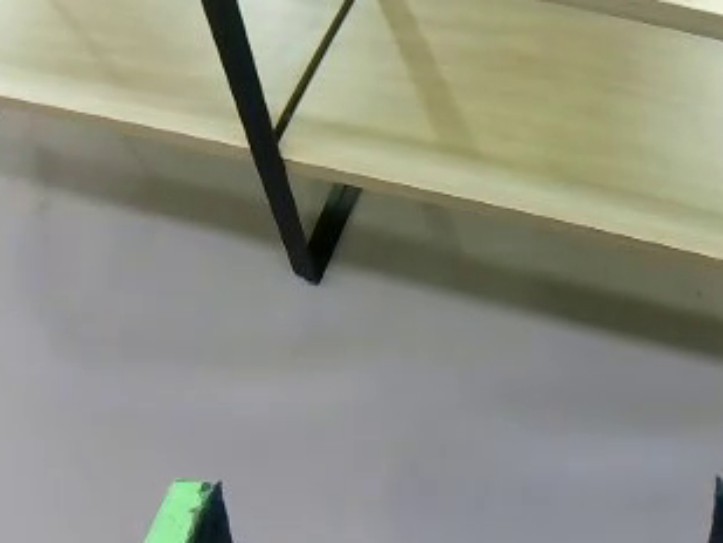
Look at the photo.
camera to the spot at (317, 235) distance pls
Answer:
27.3 inches.
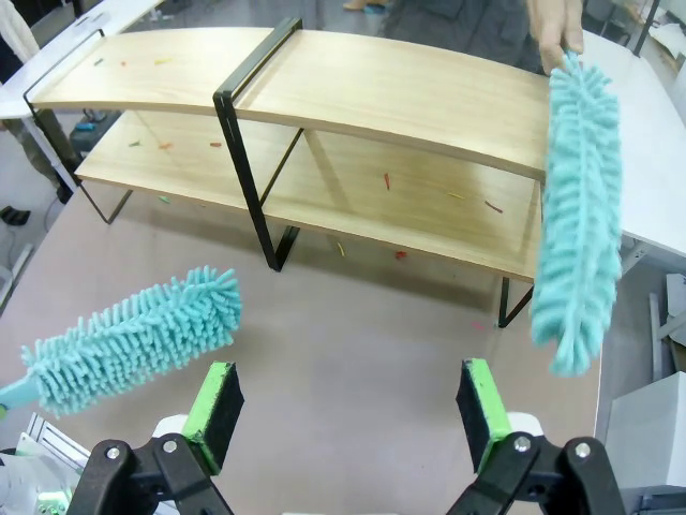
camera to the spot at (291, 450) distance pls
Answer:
20.5 inches.
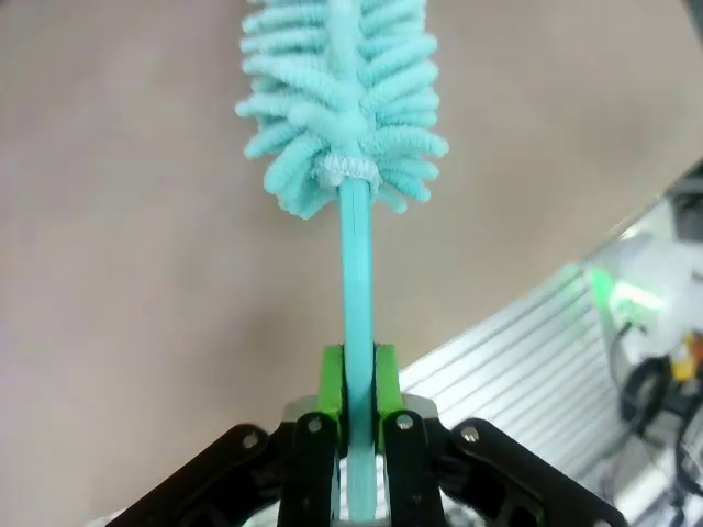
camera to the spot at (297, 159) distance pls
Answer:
4.8 inches.
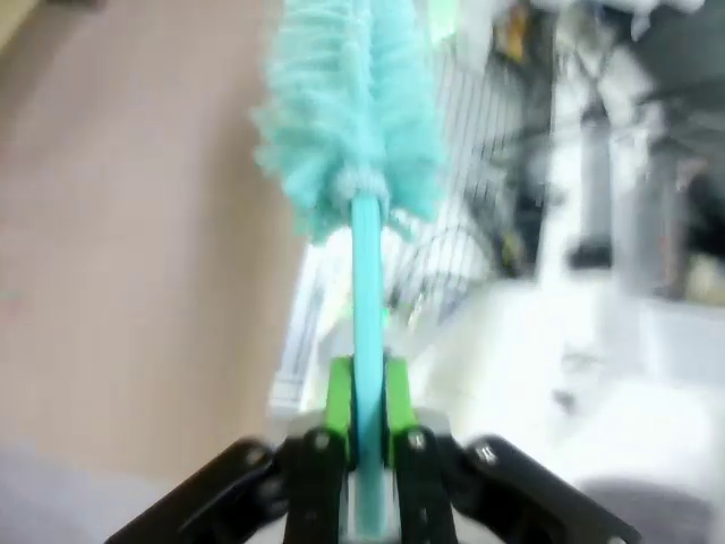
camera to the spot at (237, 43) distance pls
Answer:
18.7 inches.
